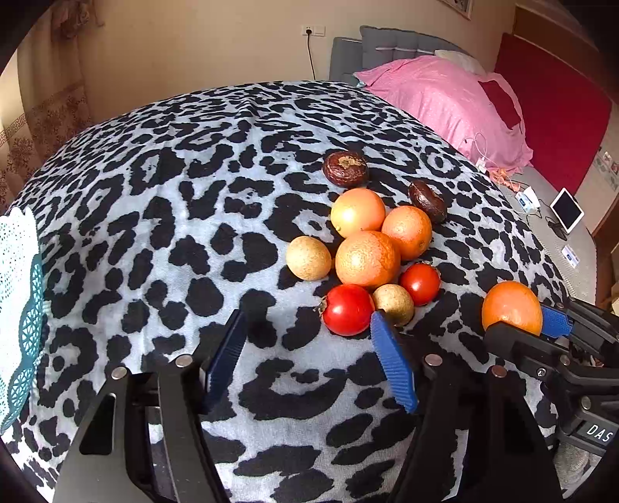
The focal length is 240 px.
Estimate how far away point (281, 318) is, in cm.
13.6
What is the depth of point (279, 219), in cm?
18.2
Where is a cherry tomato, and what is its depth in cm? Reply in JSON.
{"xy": [347, 308], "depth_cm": 12.3}
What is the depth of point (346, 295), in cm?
12.6
